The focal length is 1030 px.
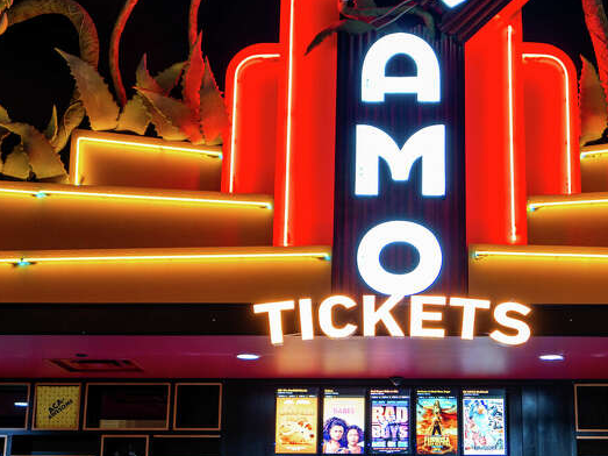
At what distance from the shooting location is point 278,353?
8.49 m

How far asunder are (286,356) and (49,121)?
3.63m

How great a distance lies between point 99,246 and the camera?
31.5ft

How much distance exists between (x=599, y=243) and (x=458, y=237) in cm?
156

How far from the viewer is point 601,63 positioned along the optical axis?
10.2m

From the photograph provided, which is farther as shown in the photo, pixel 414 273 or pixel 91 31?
pixel 91 31

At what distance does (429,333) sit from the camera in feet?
24.9

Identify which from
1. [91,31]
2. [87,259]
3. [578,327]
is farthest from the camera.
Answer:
[91,31]

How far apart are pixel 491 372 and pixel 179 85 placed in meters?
4.23

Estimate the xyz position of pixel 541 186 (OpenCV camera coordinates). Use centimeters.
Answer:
(225, -39, 966)

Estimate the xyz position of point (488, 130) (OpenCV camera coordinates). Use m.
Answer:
(1.68, -0.88, 9.31)

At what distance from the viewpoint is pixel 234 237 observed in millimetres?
9568

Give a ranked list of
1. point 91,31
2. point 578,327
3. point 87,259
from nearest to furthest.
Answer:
1. point 578,327
2. point 87,259
3. point 91,31

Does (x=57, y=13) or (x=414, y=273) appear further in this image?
(x=57, y=13)

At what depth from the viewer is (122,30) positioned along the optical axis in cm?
1089

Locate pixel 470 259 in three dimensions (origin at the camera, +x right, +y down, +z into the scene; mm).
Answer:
(1418, 272, 8698)

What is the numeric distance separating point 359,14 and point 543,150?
7.11 ft

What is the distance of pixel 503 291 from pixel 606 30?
3.32m

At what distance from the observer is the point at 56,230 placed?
31.7ft

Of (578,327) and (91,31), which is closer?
(578,327)

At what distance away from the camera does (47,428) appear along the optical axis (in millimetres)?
9887

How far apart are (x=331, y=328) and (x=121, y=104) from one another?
395cm

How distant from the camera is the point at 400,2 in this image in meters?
9.89
